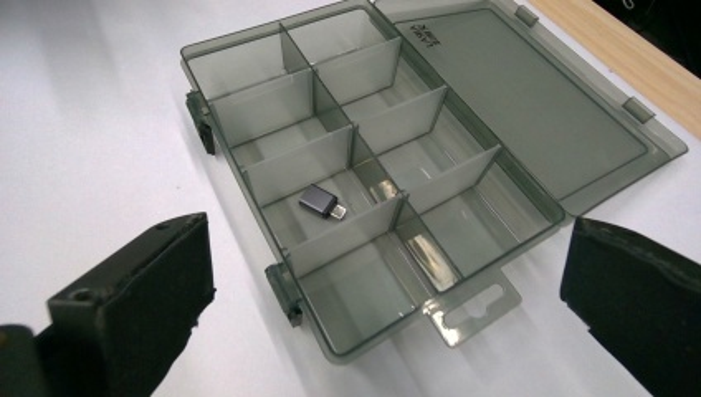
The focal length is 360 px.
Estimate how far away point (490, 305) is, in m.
0.158
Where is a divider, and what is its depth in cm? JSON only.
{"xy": [405, 121], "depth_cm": 21.8}
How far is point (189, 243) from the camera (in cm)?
6.9
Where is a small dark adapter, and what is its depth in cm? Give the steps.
Pixel: (318, 200)
Edge pixels: (303, 192), (344, 214)
Apparent span = sqrt((344 - 303)^2 + (214 - 192)^2) = 47 px
True span ≈ 2.7 cm
Depth = focal length * true span / apparent span = 360 * 2.7 / 47 = 20.7 cm
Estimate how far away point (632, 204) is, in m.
0.228
